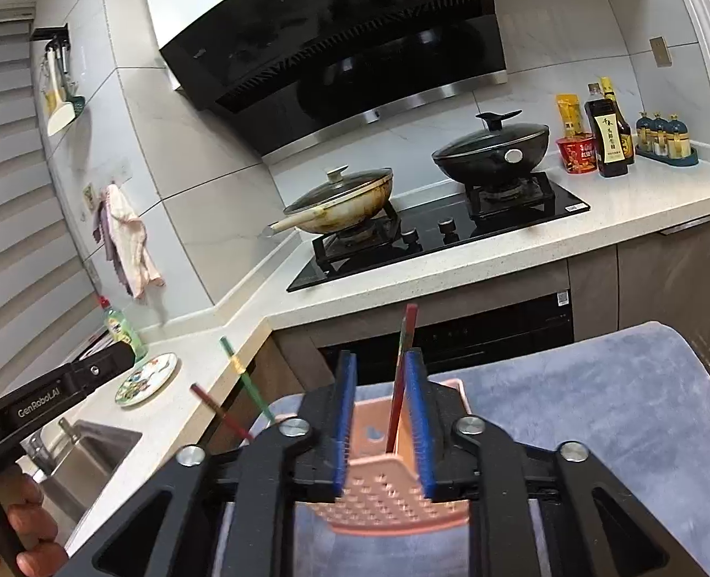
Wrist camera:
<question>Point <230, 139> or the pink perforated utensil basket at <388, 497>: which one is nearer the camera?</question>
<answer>The pink perforated utensil basket at <388, 497> is in front.</answer>
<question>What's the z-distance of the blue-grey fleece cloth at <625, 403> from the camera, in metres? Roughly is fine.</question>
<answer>Approximately 0.28 metres.</answer>
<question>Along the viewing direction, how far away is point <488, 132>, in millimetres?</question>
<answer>Maybe 742 millimetres.</answer>
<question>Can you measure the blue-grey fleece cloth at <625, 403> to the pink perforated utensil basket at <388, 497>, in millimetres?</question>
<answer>I get 278 millimetres.</answer>
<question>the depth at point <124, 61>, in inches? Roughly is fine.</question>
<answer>Its depth is about 23 inches.</answer>
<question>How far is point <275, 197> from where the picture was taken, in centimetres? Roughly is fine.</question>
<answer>Point <275, 197> sits about 123 centimetres away.</answer>
